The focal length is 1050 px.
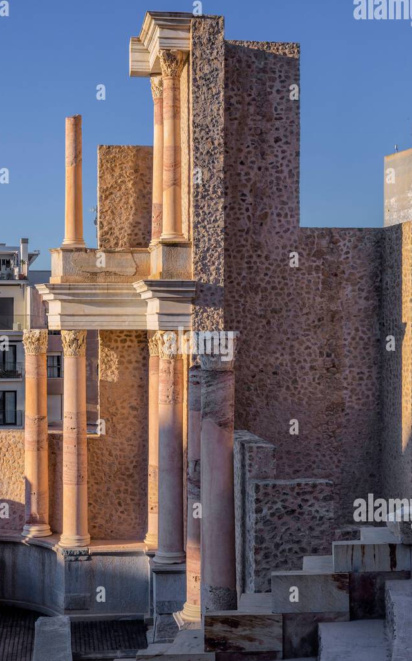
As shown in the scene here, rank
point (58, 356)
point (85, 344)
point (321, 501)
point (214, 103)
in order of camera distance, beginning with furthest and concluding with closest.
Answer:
1. point (58, 356)
2. point (85, 344)
3. point (214, 103)
4. point (321, 501)

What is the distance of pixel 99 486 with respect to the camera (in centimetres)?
2025

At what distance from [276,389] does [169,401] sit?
2253 millimetres

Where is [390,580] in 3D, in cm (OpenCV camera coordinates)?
(149, 202, 842)

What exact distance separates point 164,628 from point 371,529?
733cm

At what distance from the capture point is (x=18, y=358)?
4456 centimetres

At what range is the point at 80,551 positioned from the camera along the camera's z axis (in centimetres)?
1945

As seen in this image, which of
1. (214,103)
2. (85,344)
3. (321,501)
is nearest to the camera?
(321,501)

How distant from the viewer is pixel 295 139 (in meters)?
16.5

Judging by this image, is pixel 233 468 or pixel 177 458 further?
pixel 177 458

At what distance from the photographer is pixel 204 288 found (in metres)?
16.5

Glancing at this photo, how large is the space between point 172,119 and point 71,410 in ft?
19.0

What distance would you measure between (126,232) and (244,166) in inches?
189

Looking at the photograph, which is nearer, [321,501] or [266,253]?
[321,501]

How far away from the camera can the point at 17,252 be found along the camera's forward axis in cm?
4950

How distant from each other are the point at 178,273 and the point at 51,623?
613cm

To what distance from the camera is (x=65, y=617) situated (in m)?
17.4

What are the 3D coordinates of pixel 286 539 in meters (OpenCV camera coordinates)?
(0.79, 2.06, 10.29)

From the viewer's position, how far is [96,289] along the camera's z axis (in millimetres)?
19377

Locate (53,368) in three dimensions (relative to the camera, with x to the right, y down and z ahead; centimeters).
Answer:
(-636, 159, 4374)

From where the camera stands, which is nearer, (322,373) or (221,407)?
(221,407)

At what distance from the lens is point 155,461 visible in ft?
63.6

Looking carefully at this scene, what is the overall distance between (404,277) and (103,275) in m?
6.21
